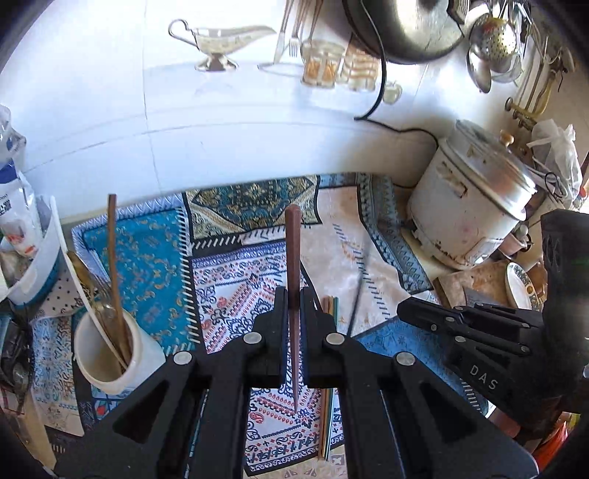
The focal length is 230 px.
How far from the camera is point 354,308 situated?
0.328 m

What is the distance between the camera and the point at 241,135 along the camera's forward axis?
306 mm

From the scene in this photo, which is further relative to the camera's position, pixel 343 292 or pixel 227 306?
pixel 343 292

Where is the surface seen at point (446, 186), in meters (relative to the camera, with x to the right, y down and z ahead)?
(0.277, -0.093, 0.340)

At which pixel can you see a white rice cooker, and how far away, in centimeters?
(475,199), 29.7 centimeters

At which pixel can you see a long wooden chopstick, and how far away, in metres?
(114, 265), 0.150 metres

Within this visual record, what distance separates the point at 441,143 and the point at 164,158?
1.653 ft

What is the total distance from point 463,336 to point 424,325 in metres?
0.038

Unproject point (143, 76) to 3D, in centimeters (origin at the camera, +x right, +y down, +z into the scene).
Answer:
(-19.1, -20.2, 18.2)

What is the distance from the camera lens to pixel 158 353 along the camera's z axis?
0.680 ft

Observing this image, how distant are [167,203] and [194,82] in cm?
19.3

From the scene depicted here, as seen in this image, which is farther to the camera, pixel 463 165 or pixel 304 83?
pixel 463 165

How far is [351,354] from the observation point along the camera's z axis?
0.069 m

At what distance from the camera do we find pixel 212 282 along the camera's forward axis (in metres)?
0.311

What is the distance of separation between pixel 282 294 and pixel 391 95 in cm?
38.1

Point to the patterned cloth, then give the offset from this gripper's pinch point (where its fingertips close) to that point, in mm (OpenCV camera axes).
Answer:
(155, 258), offset (-225, -1, 183)

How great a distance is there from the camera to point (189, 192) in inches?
13.07

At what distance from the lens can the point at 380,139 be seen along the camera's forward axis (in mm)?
383

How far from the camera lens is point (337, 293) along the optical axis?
337 mm

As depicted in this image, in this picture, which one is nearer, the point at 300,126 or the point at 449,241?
the point at 300,126
